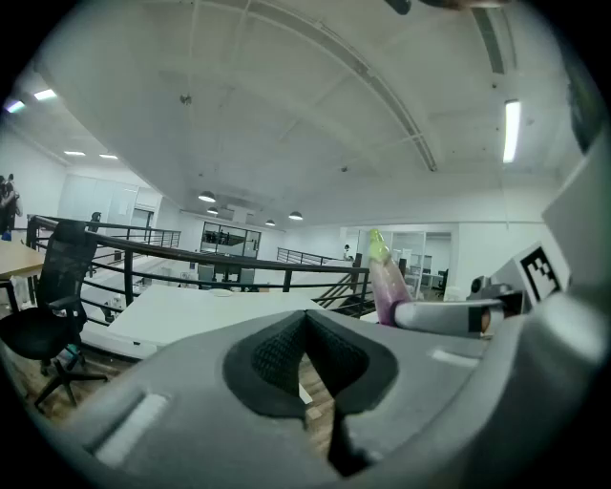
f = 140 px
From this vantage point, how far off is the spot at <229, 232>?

6.8 meters

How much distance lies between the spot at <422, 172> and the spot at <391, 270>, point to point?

4.7 meters

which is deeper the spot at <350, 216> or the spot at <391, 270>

the spot at <350, 216>

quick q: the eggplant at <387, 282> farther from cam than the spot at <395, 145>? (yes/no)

no

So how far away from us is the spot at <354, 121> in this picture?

2.2 meters

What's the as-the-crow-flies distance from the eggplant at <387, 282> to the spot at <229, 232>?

7.7 meters

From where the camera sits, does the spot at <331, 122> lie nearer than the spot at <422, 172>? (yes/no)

yes

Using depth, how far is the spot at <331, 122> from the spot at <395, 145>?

1.5 meters

